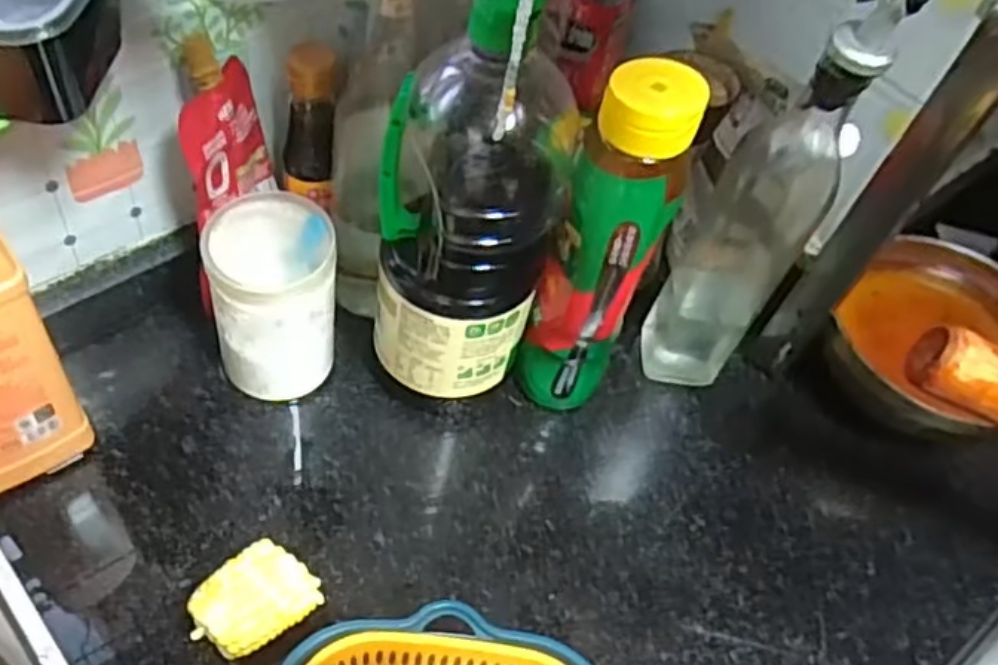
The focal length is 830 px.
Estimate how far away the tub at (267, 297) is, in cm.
57.5
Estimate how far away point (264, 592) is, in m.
0.47
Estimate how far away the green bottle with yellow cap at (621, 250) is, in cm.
53.0
